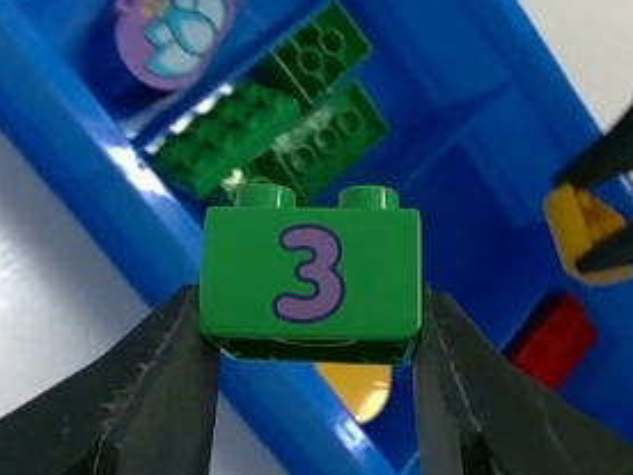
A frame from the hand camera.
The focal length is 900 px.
1. Considering the gripper fingers open to 0.56 inches, is the green brick seen at column 329, row 44 too wide to fit between them?
(1) No
(2) Yes
2
2. Suppose the fingers open to 3 inches. Is the green lego seen at column 297, row 283 too wide to slip between them?
(1) No
(2) Yes
1
3. The blue tray seen at column 487, row 118 won't move. To reach it, does the green lego seen at column 297, row 283 go up or down in the image?
(1) down
(2) up
2
4. From the camera's view, does the green lego seen at column 297, row 283 sit to the right or to the left of the blue tray seen at column 487, row 118?
(1) left
(2) right
1
5. If the gripper picked up the green lego seen at column 297, row 283, would it bring it closer to the camera or farther from the camera to place it at the blue tray seen at column 487, row 118?
(1) farther
(2) closer
1
